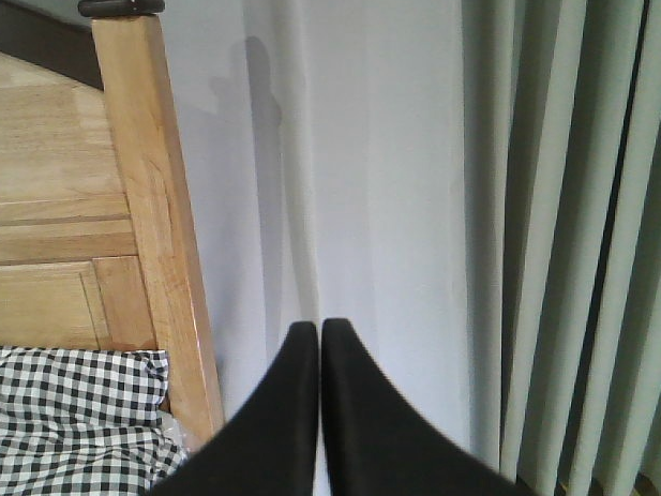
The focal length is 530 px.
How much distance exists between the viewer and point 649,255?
935mm

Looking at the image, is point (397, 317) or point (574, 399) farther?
point (574, 399)

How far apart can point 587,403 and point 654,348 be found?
0.180m

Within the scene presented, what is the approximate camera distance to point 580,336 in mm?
955

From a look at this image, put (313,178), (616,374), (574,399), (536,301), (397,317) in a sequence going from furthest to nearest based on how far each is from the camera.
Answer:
(616,374)
(574,399)
(536,301)
(397,317)
(313,178)

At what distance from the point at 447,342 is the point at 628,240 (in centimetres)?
33.7

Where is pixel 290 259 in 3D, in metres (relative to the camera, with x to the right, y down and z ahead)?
(-0.059, 0.017, 0.794)

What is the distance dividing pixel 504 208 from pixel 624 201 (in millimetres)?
184

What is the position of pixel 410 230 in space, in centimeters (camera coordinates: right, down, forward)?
(11.8, -2.6, 78.2)

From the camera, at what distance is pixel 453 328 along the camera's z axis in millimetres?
820

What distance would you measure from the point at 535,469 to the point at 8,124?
111.2 centimetres

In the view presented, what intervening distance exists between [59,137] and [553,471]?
1062 mm

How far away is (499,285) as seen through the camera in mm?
896

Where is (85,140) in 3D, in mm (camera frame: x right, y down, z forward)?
(-295, -129, 630)

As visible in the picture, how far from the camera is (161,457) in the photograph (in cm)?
68.3

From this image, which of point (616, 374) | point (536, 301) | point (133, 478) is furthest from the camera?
point (616, 374)

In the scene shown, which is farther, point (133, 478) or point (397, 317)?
point (397, 317)

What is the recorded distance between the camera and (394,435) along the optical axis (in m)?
0.075

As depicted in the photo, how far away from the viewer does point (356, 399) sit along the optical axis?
0.085m

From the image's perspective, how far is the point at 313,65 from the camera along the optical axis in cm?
67.1

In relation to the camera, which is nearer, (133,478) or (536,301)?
(133,478)

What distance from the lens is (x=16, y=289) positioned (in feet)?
2.323

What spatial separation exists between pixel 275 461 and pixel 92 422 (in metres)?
0.722
